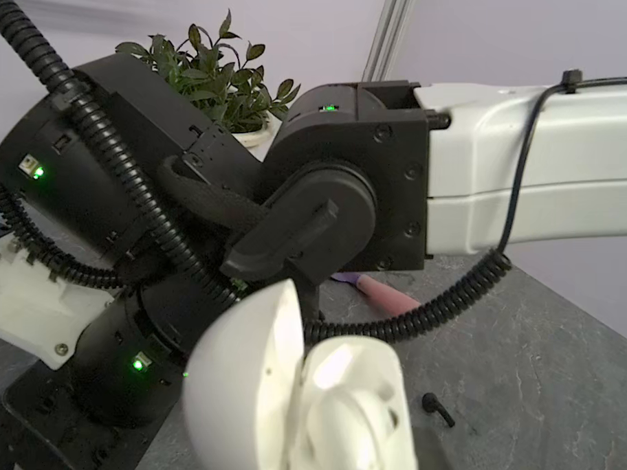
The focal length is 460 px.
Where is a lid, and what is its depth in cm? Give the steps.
Pixel: (244, 363)
Edges: (184, 384), (291, 398)
Span in pixels = √((291 − 184)² + (398 − 384)²) = 108 px
Real span ≈ 1.8 cm
Depth = focal length × real span ÷ span in pixels = 460 × 1.8 ÷ 108 = 7.7 cm
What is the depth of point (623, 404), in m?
0.511
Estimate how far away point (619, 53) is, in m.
0.664
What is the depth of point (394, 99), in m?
0.199
